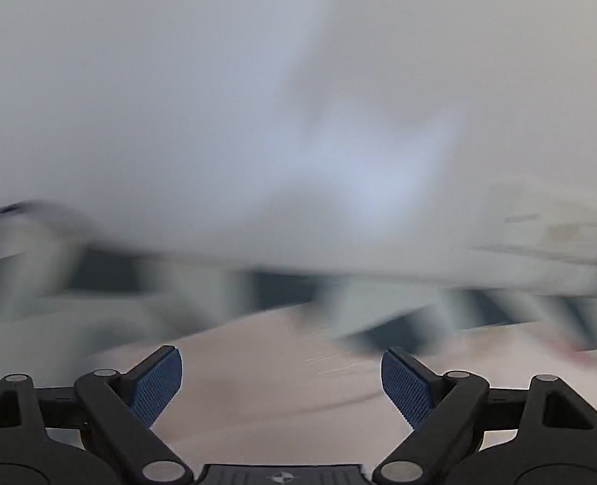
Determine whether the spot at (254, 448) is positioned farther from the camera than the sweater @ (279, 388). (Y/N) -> N.
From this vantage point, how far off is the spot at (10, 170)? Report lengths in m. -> The spot at (10, 170) sits about 0.357 m away.
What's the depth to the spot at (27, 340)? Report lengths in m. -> That's 0.291 m.
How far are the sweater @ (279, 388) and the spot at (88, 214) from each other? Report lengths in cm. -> Close to 27.5 cm.
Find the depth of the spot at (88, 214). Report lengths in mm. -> Roughly 402 mm from the viewpoint.
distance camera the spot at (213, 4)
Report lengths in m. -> The depth is 0.306 m.
